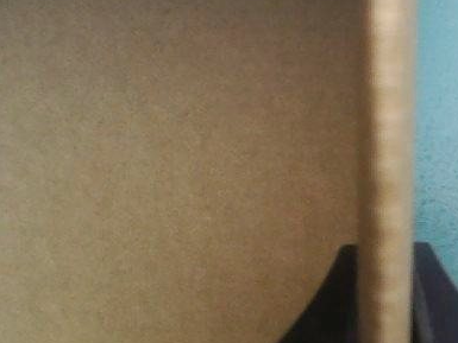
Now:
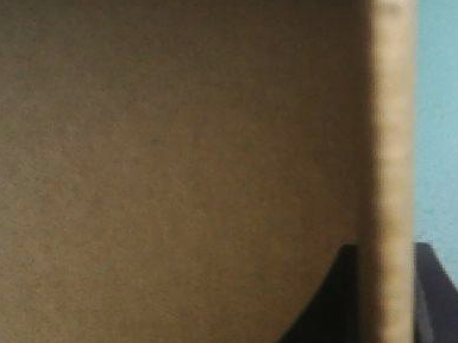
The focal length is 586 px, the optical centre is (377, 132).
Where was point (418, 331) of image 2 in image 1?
on the gripper
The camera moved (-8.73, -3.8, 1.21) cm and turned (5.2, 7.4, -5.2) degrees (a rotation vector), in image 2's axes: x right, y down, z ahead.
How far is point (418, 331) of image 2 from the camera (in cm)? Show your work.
Match in image 1: it moves with the camera, so can't triangulate
Depth by eye: about 8.5 cm
